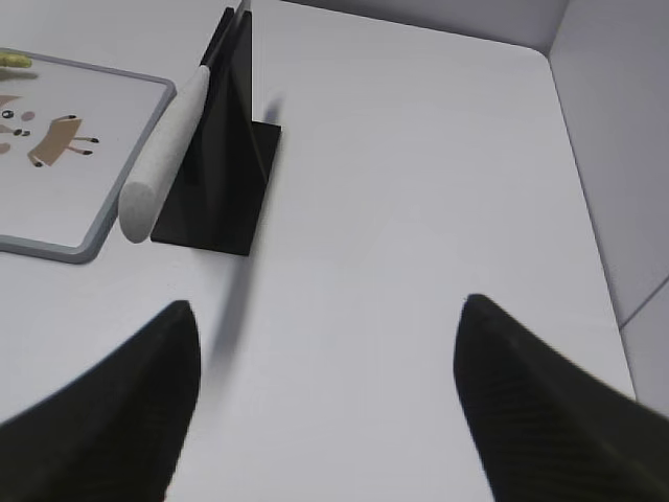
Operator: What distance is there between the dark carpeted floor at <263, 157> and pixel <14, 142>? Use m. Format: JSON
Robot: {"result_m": null}
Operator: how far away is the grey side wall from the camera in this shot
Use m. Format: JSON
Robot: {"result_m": 0.48}
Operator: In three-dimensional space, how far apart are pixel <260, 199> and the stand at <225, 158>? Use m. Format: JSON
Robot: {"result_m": 0.06}
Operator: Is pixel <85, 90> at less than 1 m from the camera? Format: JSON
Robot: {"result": true}
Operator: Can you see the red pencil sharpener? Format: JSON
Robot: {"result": false}
